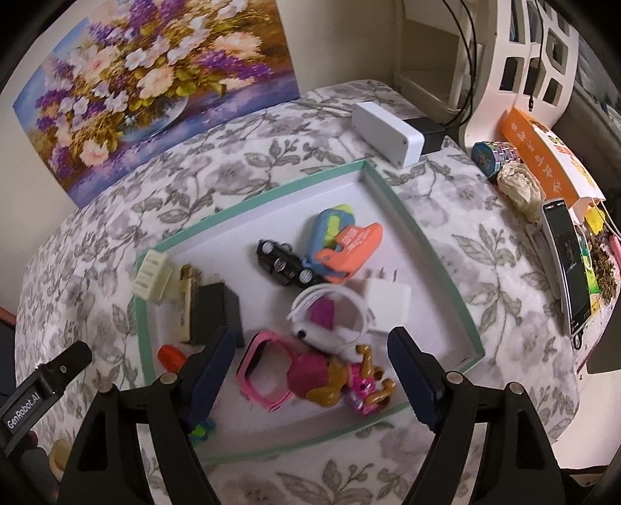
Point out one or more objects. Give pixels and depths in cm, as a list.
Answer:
- pink watch (266,368): 19.1 cm
- white watch (316,337): 15.5 cm
- black toy car (285,264): 19.6 cm
- white plug (385,297): 17.6 cm
- toy dog (342,382): 14.7 cm

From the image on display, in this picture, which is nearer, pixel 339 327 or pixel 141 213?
pixel 339 327

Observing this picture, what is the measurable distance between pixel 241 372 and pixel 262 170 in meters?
0.244

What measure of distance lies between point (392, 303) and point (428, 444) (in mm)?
134

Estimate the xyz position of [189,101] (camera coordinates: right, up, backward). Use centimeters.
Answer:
(-21.5, 29.9, -31.2)

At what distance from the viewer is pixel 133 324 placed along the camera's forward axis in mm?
229

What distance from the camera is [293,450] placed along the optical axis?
138 millimetres

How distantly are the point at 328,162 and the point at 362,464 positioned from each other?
1.083 ft

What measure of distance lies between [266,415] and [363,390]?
0.088 meters

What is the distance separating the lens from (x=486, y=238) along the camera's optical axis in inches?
8.39

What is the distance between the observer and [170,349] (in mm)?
189

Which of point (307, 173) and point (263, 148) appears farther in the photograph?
point (263, 148)

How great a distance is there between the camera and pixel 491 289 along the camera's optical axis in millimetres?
190

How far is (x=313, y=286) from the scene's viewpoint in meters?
0.171

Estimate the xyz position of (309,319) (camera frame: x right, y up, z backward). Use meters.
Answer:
(0.000, -0.044, -0.198)

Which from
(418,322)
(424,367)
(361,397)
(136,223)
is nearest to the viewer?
(424,367)

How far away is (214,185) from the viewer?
0.969 feet

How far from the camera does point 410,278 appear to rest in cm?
20.6
